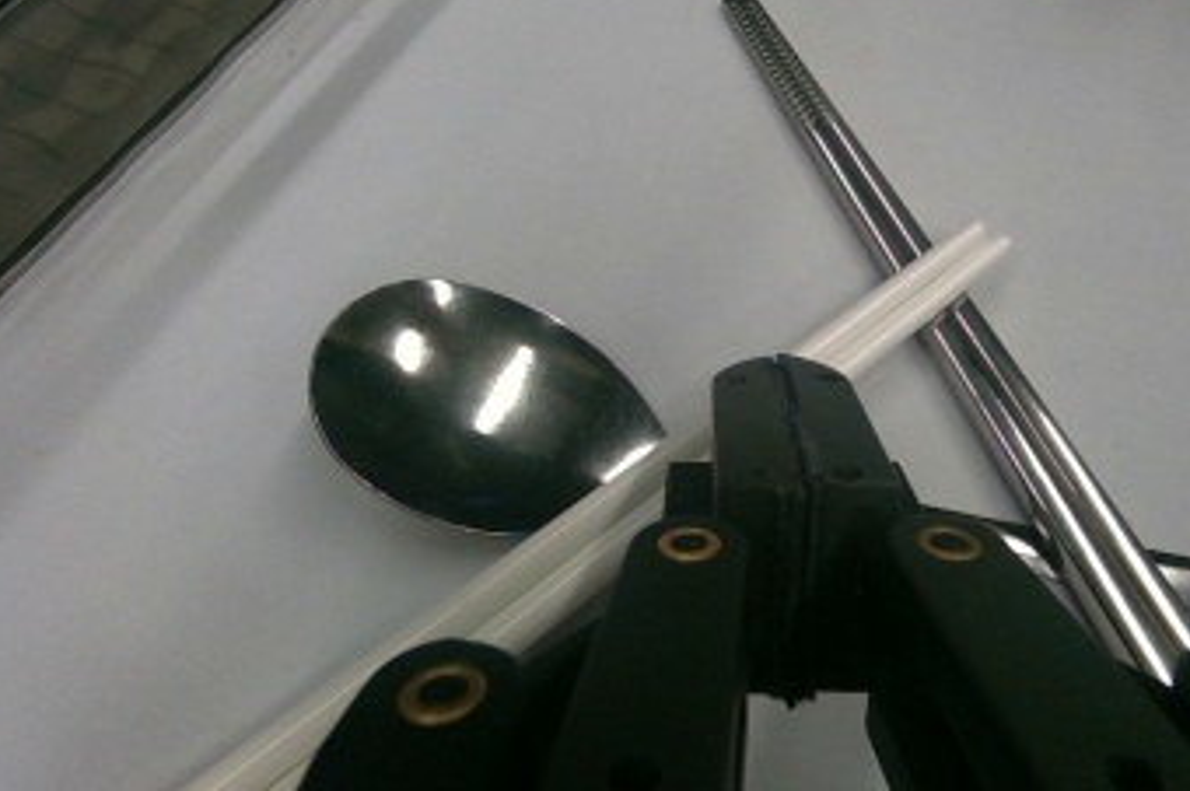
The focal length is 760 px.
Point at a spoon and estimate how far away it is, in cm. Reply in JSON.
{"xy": [477, 414], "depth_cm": 10.4}
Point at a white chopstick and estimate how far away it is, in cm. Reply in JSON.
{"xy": [558, 568], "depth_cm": 9.3}
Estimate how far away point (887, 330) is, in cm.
12.8
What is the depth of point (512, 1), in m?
0.16
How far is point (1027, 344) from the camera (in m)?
0.13
